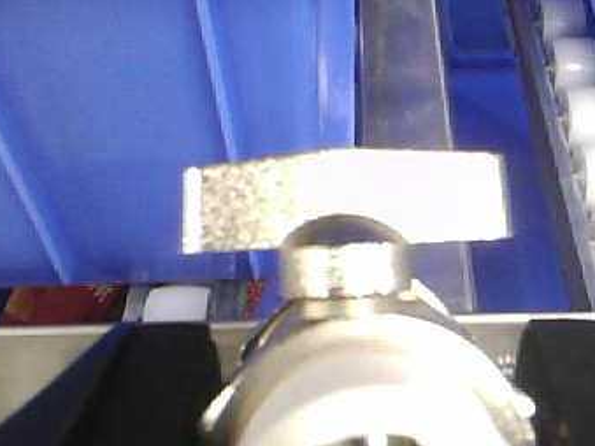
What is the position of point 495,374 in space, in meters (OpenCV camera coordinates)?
(0.021, 0.016, 0.094)

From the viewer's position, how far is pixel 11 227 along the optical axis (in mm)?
295

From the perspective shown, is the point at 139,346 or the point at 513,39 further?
the point at 513,39

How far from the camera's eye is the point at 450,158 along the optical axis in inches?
4.70

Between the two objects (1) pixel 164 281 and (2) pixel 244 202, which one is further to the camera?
(1) pixel 164 281

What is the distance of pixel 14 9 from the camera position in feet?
0.73

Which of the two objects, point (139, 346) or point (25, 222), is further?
point (25, 222)

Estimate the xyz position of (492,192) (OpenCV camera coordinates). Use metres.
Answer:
(0.028, -0.004, 0.123)

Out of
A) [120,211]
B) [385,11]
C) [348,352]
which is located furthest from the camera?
[385,11]

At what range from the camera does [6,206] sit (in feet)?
0.94

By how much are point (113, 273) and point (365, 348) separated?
241mm

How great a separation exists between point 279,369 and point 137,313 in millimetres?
277

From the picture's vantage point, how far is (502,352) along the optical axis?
0.29 metres

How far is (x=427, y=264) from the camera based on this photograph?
30.7 centimetres

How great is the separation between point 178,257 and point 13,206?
6.3cm

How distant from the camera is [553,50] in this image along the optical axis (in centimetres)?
41.2

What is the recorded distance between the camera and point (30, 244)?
304 millimetres

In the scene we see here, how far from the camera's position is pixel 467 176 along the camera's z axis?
120 millimetres

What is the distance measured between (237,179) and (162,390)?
0.098 ft

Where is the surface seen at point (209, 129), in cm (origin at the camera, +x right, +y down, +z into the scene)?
(-2.6, -2.8, 25.7)

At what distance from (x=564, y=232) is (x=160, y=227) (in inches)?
6.58

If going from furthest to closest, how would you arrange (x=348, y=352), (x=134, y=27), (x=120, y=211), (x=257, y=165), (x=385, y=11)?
(x=385, y=11)
(x=120, y=211)
(x=134, y=27)
(x=257, y=165)
(x=348, y=352)
